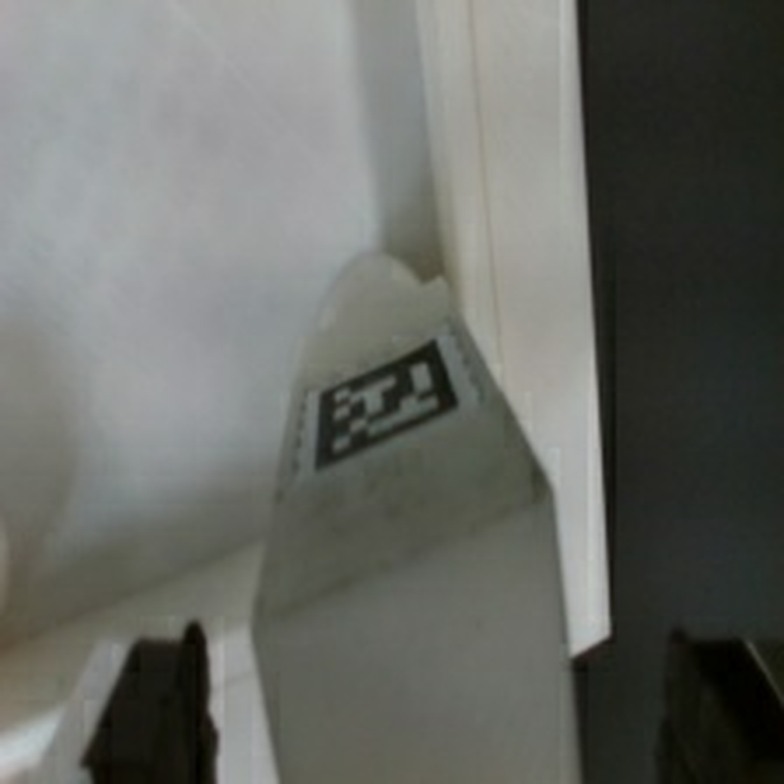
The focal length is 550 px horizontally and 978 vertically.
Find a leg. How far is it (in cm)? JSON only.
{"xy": [404, 561], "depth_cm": 5.8}
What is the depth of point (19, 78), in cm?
12.6
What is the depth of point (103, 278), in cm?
13.6
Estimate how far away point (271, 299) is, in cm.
14.0
